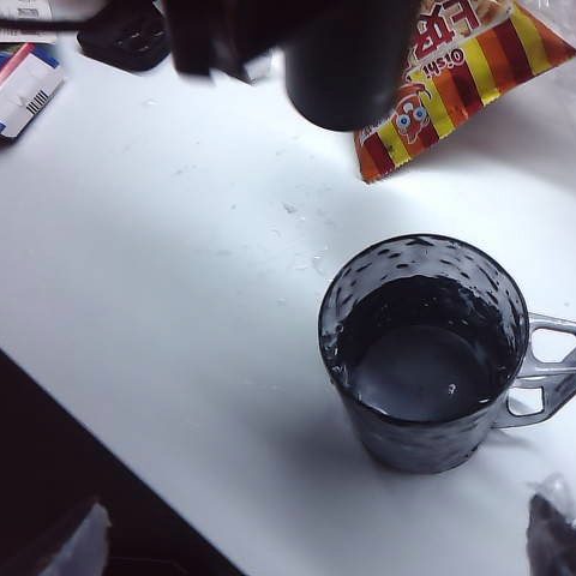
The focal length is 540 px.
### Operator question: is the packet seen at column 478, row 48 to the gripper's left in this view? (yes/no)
No

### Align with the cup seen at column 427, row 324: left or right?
For the cup seen at column 427, row 324, it's right.

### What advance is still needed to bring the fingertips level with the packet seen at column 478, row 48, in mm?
It's 293 mm.

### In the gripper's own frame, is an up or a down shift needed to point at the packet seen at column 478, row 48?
Move up.

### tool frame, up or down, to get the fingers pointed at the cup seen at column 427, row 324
It's down in the gripper's frame.

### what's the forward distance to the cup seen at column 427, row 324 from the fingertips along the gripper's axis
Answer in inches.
6.5 in more.

